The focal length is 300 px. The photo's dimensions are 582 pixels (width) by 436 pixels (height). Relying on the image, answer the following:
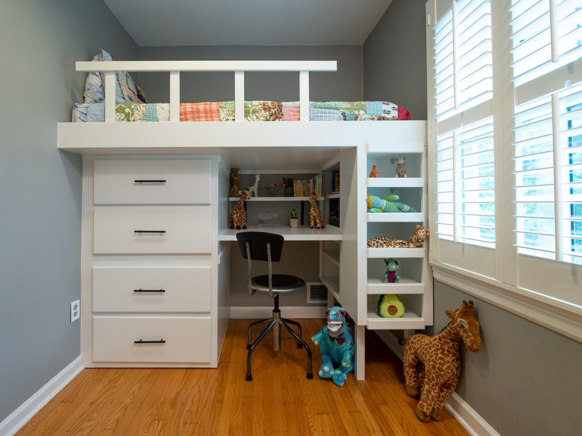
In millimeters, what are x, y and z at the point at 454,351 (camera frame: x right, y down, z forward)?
(764, 629, 1432)

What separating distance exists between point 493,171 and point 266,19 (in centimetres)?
215

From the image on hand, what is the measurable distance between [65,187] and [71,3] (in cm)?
111

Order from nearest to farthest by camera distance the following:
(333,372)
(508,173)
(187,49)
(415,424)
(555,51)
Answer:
(555,51) < (508,173) < (415,424) < (333,372) < (187,49)

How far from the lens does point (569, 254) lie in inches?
37.2

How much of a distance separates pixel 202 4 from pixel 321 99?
127cm

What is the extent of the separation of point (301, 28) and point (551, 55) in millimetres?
2116

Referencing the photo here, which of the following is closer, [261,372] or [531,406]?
[531,406]

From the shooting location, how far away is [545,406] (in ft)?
3.48

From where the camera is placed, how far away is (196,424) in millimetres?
1378

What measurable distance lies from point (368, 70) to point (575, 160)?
219 cm

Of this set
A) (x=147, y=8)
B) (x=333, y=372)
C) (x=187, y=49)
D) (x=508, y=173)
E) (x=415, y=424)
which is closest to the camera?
(x=508, y=173)

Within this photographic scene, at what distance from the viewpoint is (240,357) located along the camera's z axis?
2017 mm

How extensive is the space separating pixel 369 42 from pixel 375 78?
40 centimetres

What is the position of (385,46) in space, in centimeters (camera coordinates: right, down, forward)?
(75, -136, 239)

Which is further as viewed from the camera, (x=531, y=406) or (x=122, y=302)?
(x=122, y=302)

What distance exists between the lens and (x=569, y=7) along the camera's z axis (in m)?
0.93

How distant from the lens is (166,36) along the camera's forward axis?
2.65m

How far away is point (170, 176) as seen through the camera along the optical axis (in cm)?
183

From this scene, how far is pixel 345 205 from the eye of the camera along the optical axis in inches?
77.0

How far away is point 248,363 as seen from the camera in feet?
5.77

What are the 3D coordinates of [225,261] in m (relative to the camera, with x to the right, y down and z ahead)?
(-0.52, 0.35, 2.33)

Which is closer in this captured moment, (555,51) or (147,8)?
(555,51)
